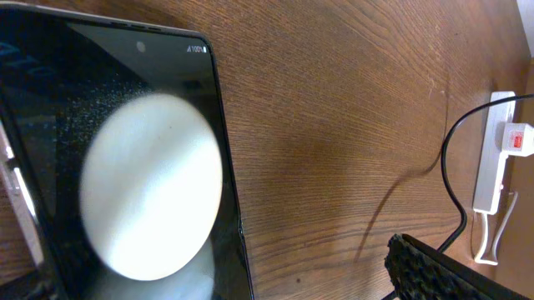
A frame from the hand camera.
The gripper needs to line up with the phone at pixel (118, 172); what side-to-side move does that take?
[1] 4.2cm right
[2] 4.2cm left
2
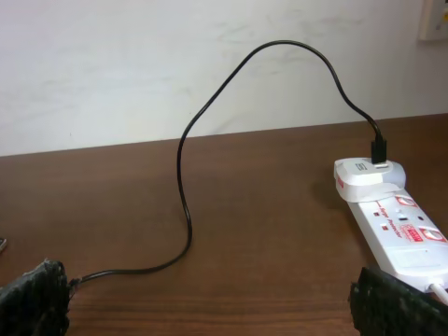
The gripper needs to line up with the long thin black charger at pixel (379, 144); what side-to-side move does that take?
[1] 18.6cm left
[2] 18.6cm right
2
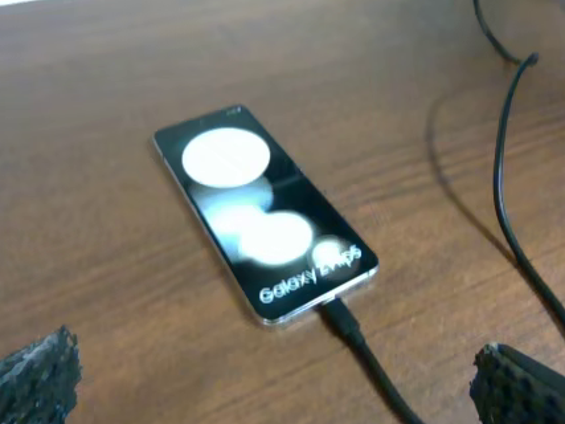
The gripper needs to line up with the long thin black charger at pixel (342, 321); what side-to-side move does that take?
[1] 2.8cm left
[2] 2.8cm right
2
